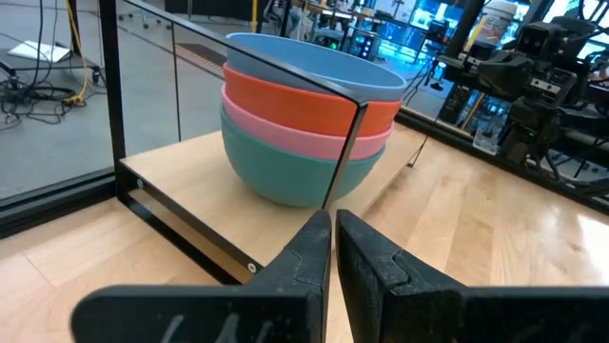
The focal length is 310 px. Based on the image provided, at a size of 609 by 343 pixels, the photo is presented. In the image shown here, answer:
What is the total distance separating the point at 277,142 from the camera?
0.212m

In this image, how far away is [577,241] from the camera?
0.469m

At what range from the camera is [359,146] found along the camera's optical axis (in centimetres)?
22.3

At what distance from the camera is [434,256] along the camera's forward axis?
0.344 meters

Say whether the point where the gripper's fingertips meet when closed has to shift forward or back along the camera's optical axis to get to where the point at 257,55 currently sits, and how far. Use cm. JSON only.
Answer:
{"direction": "forward", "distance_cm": 7.6}

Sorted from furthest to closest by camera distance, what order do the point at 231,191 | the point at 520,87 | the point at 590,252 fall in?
the point at 520,87 > the point at 590,252 > the point at 231,191

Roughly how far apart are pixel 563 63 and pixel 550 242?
0.315 metres

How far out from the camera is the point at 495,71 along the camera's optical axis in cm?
50.2

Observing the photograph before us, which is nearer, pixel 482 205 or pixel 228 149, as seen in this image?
pixel 228 149

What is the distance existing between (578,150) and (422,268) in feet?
3.676

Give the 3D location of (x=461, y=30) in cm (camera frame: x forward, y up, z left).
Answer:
(98.6, 46.7, -49.8)

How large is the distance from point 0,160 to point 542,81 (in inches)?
82.20

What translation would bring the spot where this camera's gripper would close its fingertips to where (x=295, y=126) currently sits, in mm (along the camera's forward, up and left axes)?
(96, 51, 18)

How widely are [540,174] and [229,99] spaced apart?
0.694 m

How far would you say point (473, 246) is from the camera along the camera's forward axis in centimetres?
38.2

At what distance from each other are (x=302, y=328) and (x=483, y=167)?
0.710 m

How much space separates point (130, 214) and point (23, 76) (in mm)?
2565

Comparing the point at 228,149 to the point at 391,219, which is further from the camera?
the point at 391,219

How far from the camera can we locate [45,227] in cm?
24.8

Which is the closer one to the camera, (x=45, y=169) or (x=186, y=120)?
(x=45, y=169)

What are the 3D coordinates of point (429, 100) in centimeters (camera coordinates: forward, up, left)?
(109.5, 26.4, -43.8)

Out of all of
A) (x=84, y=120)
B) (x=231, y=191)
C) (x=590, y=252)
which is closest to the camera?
(x=231, y=191)

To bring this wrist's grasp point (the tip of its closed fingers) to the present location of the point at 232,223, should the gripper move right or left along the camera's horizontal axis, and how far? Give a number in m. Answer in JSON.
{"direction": "left", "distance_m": 0.068}

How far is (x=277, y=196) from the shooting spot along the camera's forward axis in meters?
0.248

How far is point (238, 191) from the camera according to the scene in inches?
11.05

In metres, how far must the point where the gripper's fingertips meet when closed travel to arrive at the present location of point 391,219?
0.295

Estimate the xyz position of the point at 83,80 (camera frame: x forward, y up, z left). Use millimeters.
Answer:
(2281, 704, 1674)
